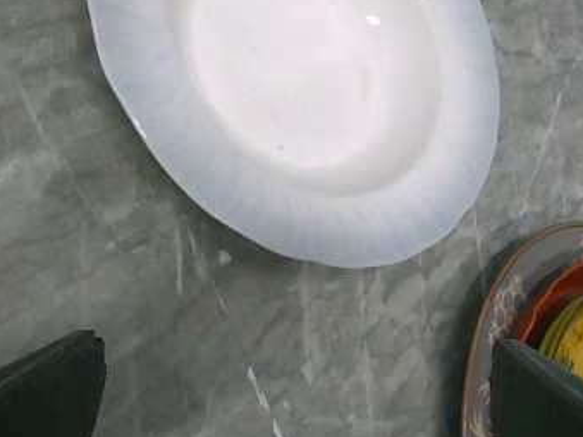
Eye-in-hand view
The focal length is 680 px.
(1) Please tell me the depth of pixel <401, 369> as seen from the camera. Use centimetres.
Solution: The depth is 28.9 cm.
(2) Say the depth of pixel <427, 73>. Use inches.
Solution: Roughly 11.8 in from the viewpoint.
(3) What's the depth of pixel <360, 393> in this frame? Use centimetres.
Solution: It's 27.5 cm away.
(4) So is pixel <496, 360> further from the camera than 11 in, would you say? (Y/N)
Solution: N.
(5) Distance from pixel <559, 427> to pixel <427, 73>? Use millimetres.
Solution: 222 mm or so.
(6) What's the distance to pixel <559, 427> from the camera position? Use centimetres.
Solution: About 10.1 cm.
